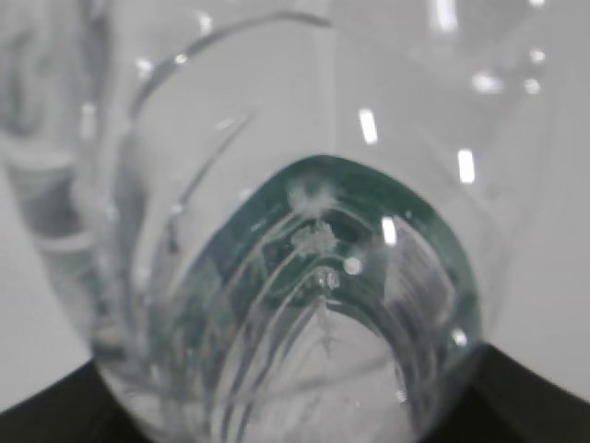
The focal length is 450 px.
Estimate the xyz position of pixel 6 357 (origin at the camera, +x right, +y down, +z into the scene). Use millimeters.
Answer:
(-208, 110, 327)

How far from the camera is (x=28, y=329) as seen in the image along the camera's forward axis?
325 mm

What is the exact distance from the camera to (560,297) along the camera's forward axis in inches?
9.07

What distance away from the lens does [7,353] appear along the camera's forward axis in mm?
327

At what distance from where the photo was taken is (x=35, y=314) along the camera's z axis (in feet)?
1.06

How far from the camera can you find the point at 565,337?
225 mm

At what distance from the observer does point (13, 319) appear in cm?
32.6

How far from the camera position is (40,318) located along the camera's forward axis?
0.32m

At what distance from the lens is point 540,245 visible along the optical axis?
0.24 m

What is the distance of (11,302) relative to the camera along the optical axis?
326 millimetres

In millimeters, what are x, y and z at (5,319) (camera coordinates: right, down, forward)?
(-208, 82, 327)

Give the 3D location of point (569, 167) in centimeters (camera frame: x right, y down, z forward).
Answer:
(14.6, -2.0, 24.5)
